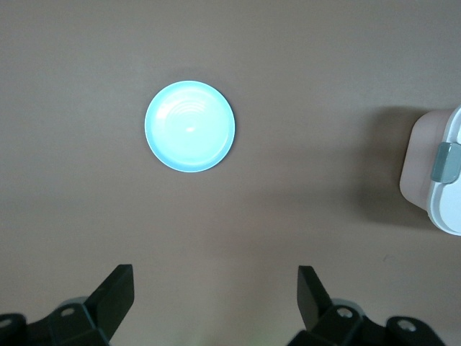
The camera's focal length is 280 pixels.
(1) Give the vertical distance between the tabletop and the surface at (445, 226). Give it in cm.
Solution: It's 14.8 centimeters up.
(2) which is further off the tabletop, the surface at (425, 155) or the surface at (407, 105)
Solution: The surface at (425, 155) is higher.
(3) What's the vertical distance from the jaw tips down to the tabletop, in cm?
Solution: The tips are 44.7 centimeters up.
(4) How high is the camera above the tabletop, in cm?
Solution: The camera is at 59.8 centimeters.
